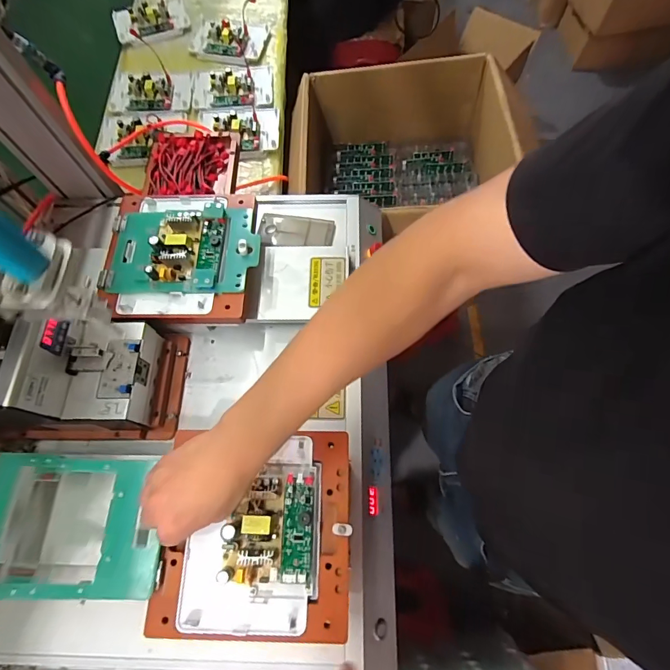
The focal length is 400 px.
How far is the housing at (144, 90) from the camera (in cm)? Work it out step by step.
Opposite edges: (110, 92), (192, 92)
True size ≈ 19.2 cm
Size in pixels = 192 − 110 = 82 px
Depth = focal length × true size / size in pixels = 400 × 19.2 / 82 = 93.7 cm
